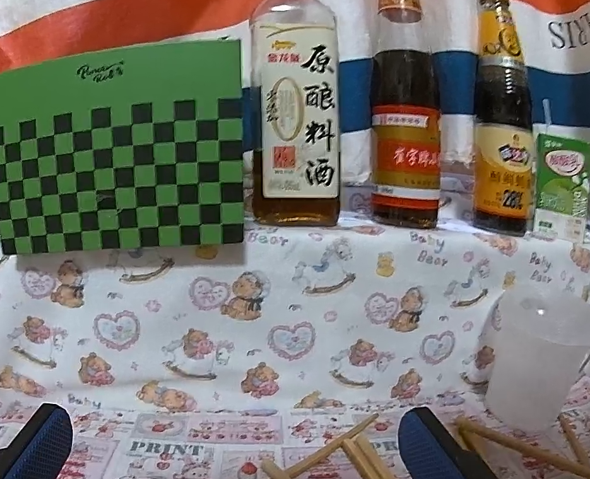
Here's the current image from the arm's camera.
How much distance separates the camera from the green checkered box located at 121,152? 21.7 centimetres
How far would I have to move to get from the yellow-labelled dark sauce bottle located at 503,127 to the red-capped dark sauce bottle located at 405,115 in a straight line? 9.9 centimetres
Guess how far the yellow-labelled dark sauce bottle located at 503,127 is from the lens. 30.7 centimetres
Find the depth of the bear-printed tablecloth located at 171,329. 26.6 centimetres
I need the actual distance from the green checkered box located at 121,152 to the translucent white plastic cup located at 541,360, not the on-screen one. 32.8 centimetres
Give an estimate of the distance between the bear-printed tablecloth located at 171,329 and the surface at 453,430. 23.7 centimetres
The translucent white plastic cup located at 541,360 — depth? 24.3 centimetres
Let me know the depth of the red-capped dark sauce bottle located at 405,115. 29.9 centimetres
